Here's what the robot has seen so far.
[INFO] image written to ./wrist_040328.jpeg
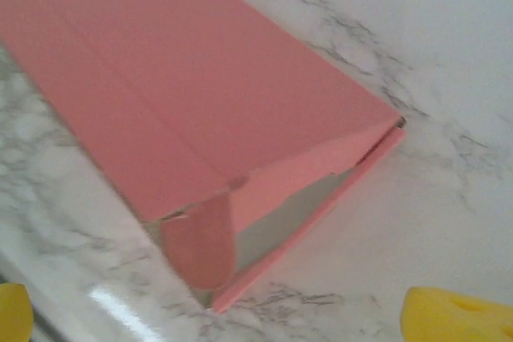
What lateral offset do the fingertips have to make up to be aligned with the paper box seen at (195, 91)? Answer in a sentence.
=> In the left-right direction, the paper box seen at (195, 91) is displaced from the claw by 8mm to the left.
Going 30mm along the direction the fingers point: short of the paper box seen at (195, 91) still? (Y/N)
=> Y.
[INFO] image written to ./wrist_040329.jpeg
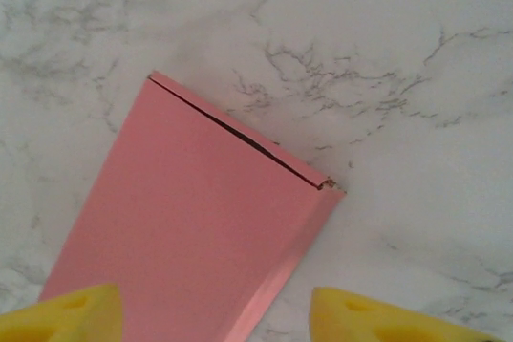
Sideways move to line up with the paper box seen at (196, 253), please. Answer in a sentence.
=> To line the gripper up with the paper box seen at (196, 253), it needs to move 12mm to the left.
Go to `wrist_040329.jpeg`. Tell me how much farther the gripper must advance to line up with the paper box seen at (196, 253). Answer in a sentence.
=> Ignoring sideways offset, the paper box seen at (196, 253) is ahead of the fingertips along the tool axis by 102mm.
